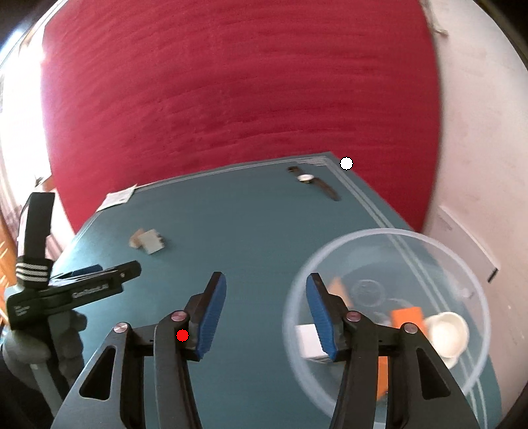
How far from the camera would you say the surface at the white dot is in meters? Approximately 0.593 m.
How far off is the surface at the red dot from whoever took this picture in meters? That's 0.066 m.
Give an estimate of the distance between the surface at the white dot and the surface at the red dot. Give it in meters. My estimate is 0.649 m.
